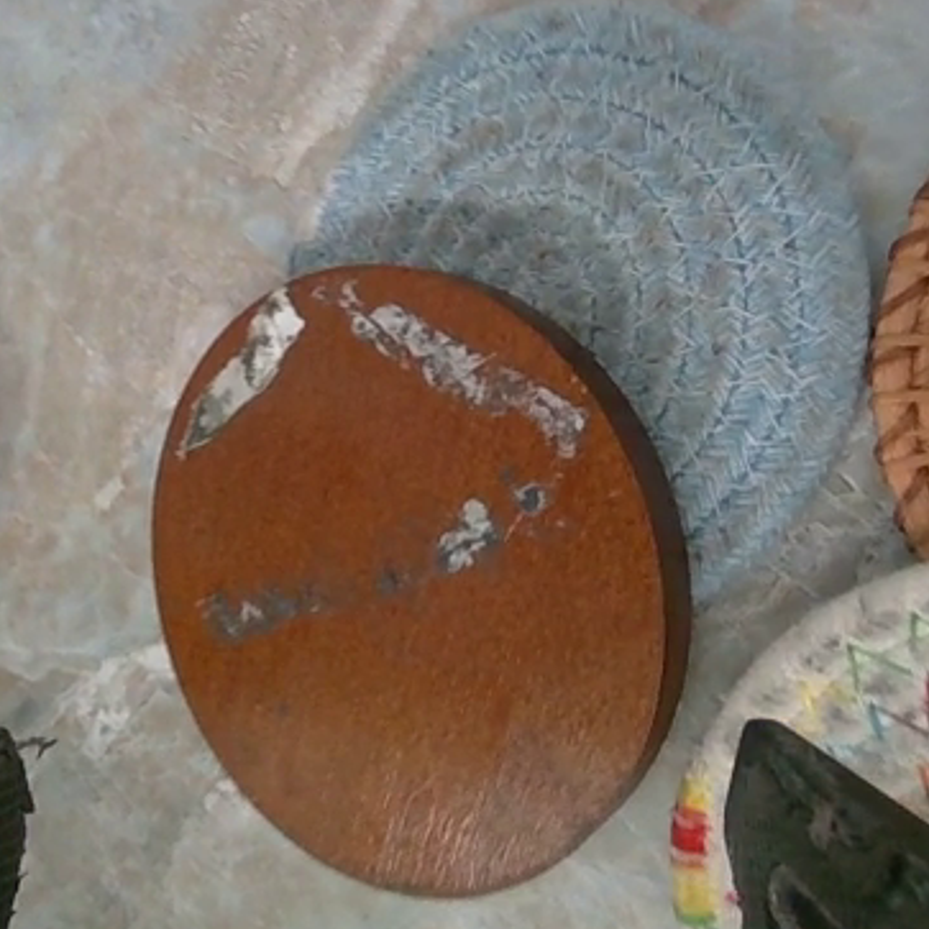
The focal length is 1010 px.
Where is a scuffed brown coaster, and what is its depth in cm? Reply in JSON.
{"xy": [426, 577], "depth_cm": 16.6}
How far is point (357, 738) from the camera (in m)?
0.18
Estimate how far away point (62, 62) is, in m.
0.25
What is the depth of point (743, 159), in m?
0.15
